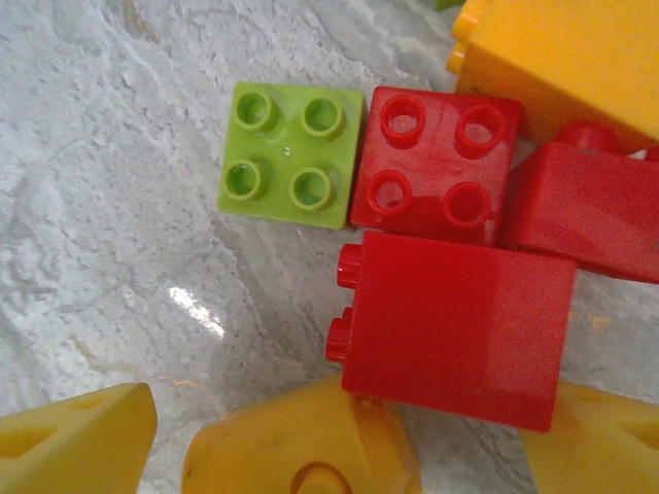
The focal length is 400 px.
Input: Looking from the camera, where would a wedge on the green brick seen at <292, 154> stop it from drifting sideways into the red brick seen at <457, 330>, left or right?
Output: Right
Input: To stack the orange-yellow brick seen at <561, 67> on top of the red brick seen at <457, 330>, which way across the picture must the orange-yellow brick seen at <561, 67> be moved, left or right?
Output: Left
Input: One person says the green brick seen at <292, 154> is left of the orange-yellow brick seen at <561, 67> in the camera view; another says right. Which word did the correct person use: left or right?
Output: Left
